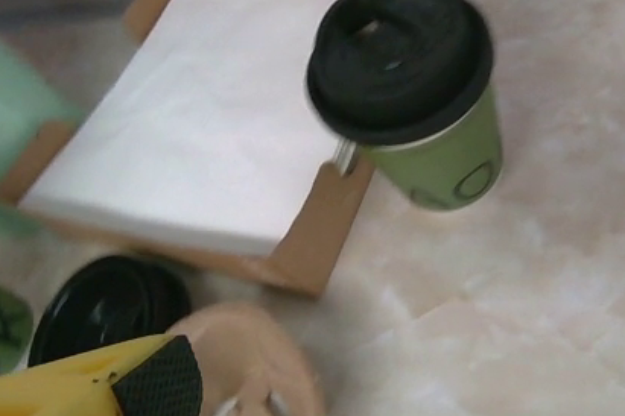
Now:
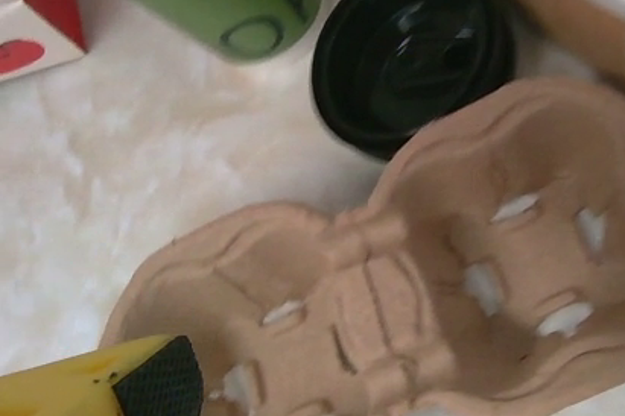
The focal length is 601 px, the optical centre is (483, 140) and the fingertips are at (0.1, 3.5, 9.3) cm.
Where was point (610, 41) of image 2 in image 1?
[238, 268]
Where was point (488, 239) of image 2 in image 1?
out of view
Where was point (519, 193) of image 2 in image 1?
[220, 402]
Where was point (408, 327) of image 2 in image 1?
out of view
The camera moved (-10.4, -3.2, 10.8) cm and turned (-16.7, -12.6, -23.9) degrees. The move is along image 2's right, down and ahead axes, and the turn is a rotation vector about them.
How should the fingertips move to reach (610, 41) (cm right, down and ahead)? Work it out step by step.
Match in image 1: (238, 268)
Lens distortion: small
With the camera's turn undone = (238, 268) rotated by (16.7, 12.6, 23.9) degrees = (385, 16)
Parallax in x = 385 - 610 = -225 px
Pixels from centre = 385 - 483 = -98 px
Depth = (focal length * move right - pixels from centre * move ahead) / parallax = (601 * (-10.4) - (-98) * 10.8) / (-225) = (-6250.4 - (-1058.4)) / (-225) = -5192 / (-225) = 23.1 cm
Right of the camera = (x - centre x) * depth / focal length = (610 - 483) * 23.1 / 601 = 4.9 cm
Down from the camera = (y - centre y) * depth / focal length = (41 - 140) * 23.1 / 601 = -3.8 cm
From the fingertips = (right, down, depth) - fingertips = (4.9, -3.8, 23.1) - (0.1, 3.5, 9.3) = (4.8, -7.3, 13.8) cm
Between the fingers? no
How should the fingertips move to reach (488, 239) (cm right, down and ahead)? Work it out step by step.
Match in image 1: out of view, so can't triangulate
Depth ≈ 24.5 cm
Right of the camera = (x - centre x) * depth / focal length = (488 - 483) * 24.5 / 601 = 0.2 cm
Down from the camera = (y - centre y) * depth / focal length = (239 - 140) * 24.5 / 601 = 4.0 cm
From the fingertips = (right, down, depth) - fingertips = (0.2, 4.0, 24.5) - (0.1, 3.5, 9.3) = (0.1, 0.5, 15.2) cm
Between the fingers? no
